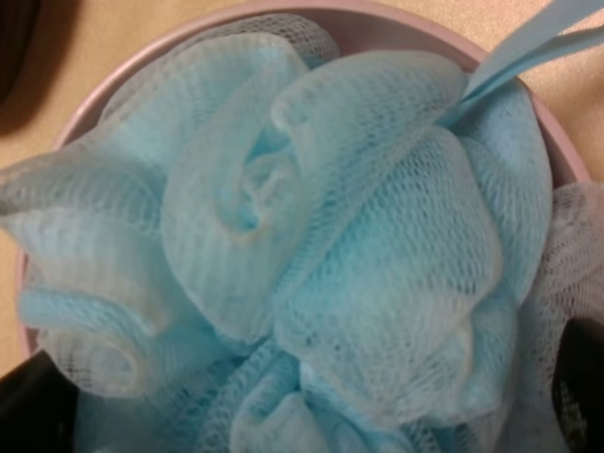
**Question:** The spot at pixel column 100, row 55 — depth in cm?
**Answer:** 22.8 cm.

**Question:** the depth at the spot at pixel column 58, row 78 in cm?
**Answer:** 23.1 cm.

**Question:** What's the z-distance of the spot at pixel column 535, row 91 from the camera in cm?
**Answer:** 20.6 cm.

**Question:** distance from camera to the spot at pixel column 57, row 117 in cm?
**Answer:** 23.2 cm.

